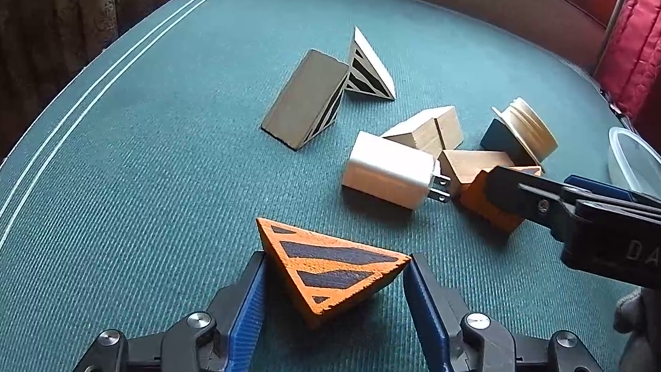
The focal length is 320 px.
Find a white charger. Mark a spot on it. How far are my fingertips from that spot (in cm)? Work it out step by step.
Where the fingertips would meet: at (335, 259), depth ~ 13.1 cm
White charger: at (394, 172), depth ~ 15.4 cm
Forward = object depth - fingertip depth = 15.4 - 13.1 = 2.3 cm
Right of the fingertips ~ 2.9 cm
Down from the fingertips ~ -3.7 cm
Straight-line distance = sqrt(forward**2 + right**2 + down**2) = sqrt(2.3**2 + 2.9**2 + (-3.7)**2) = 5.2 cm
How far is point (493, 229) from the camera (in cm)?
17.0
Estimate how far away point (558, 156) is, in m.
0.244
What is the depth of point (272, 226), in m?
0.115
